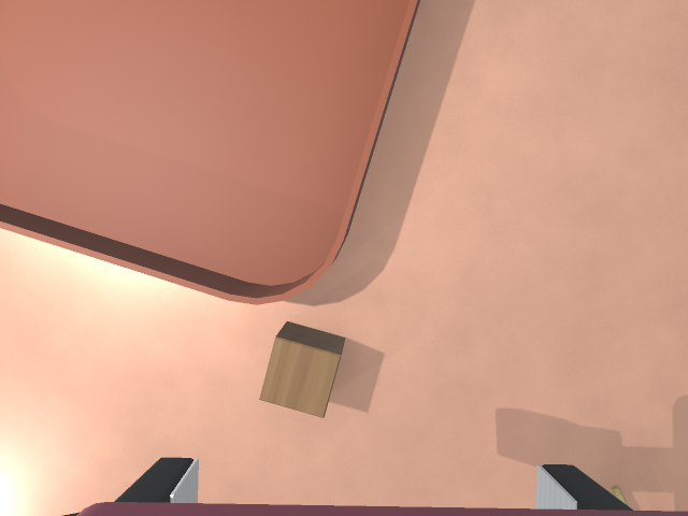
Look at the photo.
**Question:** The cube sits on which side of the fingers, left or right?
**Answer:** Left.

**Question:** The point at (51, 301) sits on which side of the fingers, left or right?
**Answer:** Left.

**Question:** The point at (426, 366) sits on which side of the fingers, left or right?
**Answer:** Right.

**Question:** The point at (288, 475) sits on which side of the fingers, left or right?
**Answer:** Left.

**Question:** How far does the TCP still need to travel forward to reach the level of the cube?
**Answer:** 12.0 cm.

